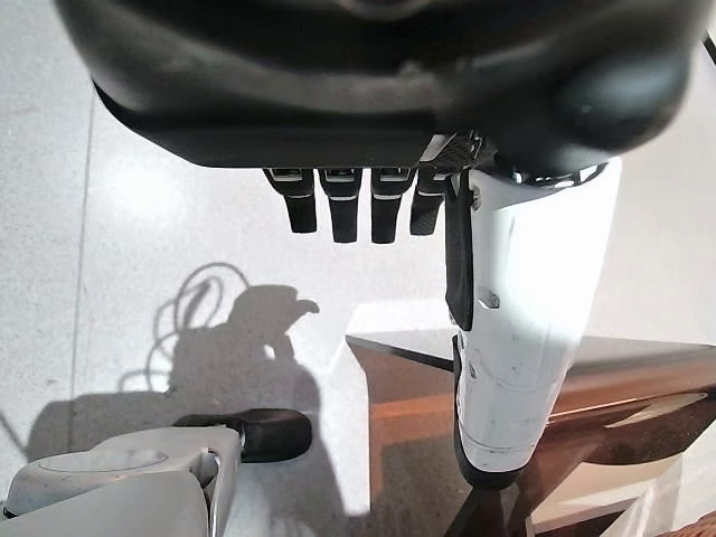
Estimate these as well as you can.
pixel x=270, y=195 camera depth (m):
0.596
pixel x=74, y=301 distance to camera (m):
0.464
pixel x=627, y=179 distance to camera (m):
0.922
